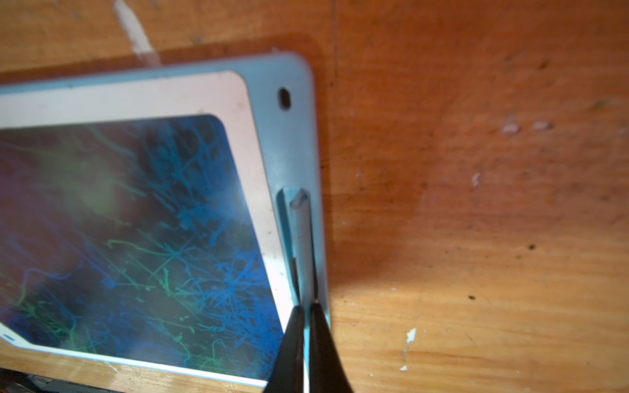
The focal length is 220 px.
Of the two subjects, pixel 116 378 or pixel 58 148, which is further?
pixel 116 378

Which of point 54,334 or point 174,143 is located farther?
point 54,334

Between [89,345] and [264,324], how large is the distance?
0.156 meters

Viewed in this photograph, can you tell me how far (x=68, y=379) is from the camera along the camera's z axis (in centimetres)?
22.1

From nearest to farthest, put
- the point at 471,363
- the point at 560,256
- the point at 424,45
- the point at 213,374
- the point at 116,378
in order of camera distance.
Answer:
the point at 424,45 → the point at 560,256 → the point at 471,363 → the point at 213,374 → the point at 116,378

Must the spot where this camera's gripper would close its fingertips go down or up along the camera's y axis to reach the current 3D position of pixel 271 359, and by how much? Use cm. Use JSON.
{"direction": "down", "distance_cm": 4.1}

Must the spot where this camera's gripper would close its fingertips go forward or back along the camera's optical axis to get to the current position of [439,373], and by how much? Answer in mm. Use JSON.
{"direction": "forward", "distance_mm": 24}

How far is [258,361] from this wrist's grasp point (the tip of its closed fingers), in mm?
68

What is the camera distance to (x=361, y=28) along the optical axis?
4.8 cm

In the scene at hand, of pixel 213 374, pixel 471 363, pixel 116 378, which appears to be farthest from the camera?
pixel 116 378

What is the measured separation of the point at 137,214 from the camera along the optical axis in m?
0.083

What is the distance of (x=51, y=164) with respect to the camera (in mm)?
75

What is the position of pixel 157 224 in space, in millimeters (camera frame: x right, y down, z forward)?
(-58, 11, 85)

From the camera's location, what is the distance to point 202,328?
0.125 meters

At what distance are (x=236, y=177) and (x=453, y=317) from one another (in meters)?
0.103

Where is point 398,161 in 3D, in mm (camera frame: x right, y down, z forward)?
(25, -8, 62)

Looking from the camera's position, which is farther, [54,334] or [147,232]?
[54,334]

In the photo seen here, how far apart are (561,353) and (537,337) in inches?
0.69

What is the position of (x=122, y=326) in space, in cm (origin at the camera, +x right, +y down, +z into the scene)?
(-11.9, 7.9, 14.0)

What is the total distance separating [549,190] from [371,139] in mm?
51

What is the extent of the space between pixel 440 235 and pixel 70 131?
12.1 cm

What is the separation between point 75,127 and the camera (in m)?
0.067

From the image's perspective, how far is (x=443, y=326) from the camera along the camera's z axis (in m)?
0.098

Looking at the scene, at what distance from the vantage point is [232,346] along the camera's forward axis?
0.430ft

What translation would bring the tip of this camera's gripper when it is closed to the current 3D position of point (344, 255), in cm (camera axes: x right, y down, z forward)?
(1.2, -2.9, -1.2)

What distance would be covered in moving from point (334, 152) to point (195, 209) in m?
0.053

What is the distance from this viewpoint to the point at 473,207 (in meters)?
0.066
